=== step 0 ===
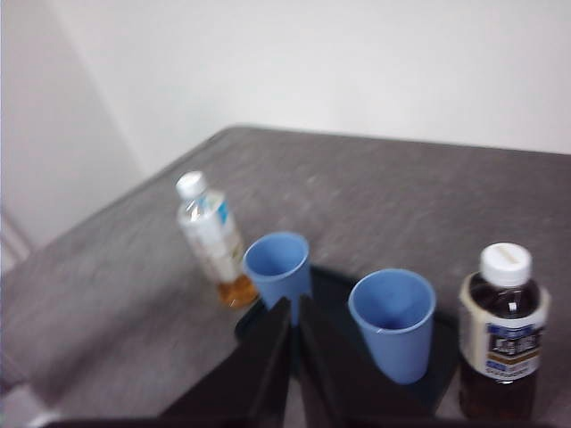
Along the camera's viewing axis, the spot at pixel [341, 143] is 936 millimeters out.
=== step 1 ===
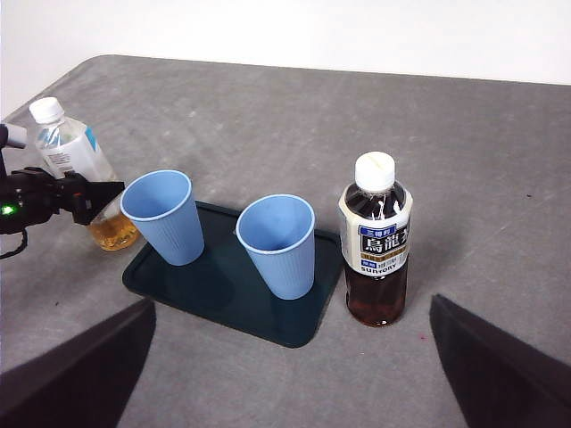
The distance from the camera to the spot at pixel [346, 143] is 663 millimeters.
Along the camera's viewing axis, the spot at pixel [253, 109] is 768 millimeters out.
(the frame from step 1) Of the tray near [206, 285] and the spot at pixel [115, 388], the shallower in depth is the spot at pixel [115, 388].
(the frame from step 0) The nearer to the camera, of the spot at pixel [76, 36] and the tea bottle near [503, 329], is the tea bottle near [503, 329].
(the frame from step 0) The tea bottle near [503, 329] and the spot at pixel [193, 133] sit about 1171 millimeters from each other.
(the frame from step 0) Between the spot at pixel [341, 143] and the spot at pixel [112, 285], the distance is 567 millimeters.
